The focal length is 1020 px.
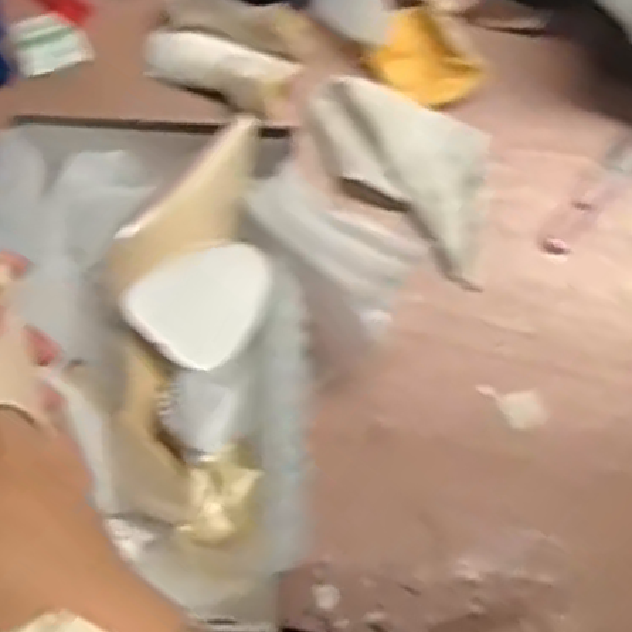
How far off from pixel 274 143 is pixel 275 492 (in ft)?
0.687

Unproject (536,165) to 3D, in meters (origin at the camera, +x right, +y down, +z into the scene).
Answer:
(0.152, -0.105, 0.718)

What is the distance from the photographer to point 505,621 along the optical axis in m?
0.663

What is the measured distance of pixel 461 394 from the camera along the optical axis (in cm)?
69.0

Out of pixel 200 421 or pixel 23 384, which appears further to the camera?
pixel 200 421

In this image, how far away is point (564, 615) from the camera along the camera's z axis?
663mm

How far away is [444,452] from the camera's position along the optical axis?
0.684 meters

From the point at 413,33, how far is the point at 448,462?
29.0cm

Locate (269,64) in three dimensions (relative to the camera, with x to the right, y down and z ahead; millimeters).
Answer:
(-32, -174, 698)

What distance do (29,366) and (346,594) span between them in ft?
0.919

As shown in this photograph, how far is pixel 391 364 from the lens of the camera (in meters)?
0.688

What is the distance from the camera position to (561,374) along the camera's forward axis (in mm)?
693

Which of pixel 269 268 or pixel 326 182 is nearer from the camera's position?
pixel 269 268

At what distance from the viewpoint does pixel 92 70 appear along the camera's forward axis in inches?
27.81

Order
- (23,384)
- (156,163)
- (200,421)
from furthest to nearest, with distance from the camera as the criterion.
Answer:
(156,163), (200,421), (23,384)

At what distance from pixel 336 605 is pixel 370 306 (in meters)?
0.198

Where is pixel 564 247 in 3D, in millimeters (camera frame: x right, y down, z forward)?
(168, -47, 706)

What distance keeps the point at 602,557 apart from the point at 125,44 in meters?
0.467

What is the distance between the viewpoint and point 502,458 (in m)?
0.683

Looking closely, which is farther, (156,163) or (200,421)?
(156,163)

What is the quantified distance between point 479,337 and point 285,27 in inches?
9.83

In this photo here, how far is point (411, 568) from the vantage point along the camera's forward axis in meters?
0.670

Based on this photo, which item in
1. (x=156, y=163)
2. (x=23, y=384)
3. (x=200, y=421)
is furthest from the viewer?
(x=156, y=163)
